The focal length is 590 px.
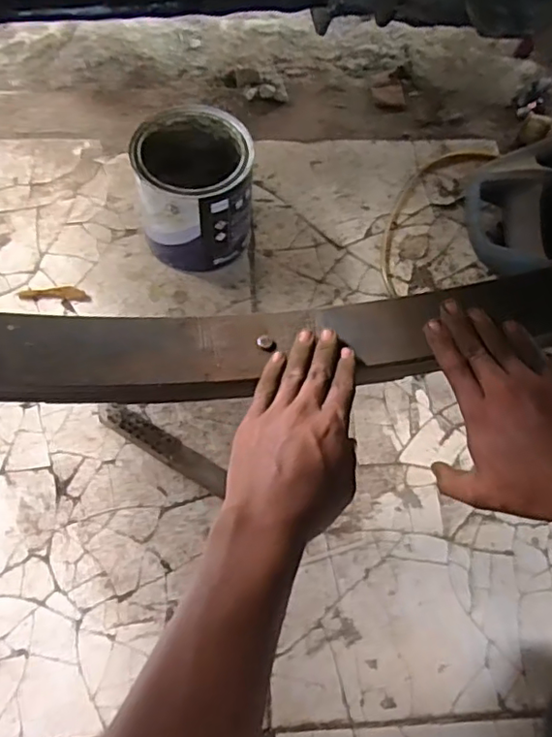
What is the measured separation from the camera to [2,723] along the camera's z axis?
1.889ft

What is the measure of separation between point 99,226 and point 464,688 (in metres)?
0.73

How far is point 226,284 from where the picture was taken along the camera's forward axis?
2.647ft

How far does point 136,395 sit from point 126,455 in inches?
9.48

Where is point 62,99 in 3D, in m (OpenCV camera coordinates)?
(-0.339, -0.427, 0.932)

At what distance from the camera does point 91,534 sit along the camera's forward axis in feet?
2.17

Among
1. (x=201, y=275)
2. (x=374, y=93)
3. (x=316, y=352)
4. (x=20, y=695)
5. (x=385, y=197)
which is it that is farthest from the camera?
(x=374, y=93)

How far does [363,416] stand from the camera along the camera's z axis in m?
0.74

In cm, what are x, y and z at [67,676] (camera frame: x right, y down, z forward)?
(-21.3, 31.4, 60.0)

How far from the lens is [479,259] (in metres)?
0.84

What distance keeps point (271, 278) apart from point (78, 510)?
1.290 feet

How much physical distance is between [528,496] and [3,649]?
533 mm

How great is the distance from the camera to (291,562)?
0.36 meters

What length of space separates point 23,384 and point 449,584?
1.622 feet

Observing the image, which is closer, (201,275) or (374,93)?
(201,275)

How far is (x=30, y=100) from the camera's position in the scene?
923 mm

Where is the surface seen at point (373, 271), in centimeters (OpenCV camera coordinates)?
(13.8, -13.8, 83.1)

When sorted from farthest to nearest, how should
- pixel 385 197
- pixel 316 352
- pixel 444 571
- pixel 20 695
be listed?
pixel 385 197, pixel 444 571, pixel 20 695, pixel 316 352

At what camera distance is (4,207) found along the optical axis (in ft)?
2.77

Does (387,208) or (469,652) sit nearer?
(469,652)

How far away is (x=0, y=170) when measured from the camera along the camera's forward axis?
2.840 ft

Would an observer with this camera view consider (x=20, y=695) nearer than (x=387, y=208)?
Yes

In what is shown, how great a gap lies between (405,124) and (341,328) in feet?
1.97
